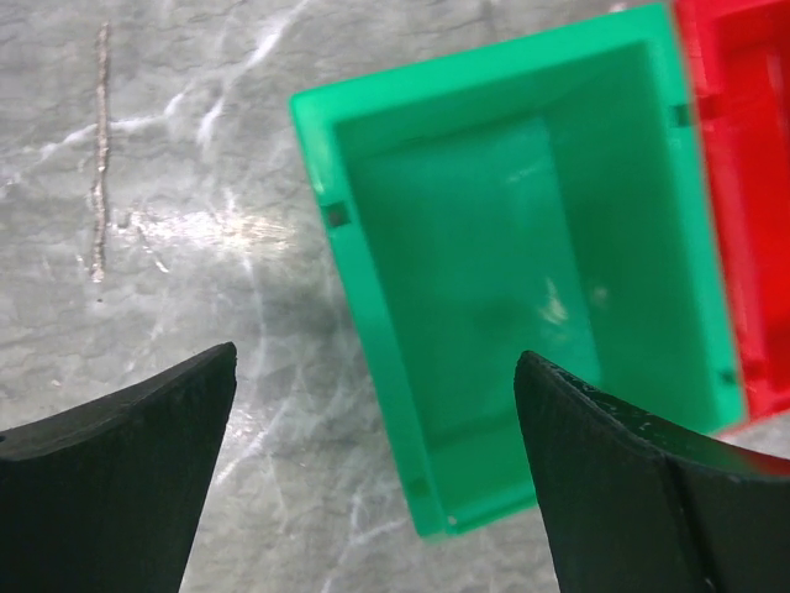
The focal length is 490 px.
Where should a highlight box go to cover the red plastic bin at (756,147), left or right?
Right.
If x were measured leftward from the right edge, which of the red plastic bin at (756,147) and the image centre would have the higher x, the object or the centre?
The centre.
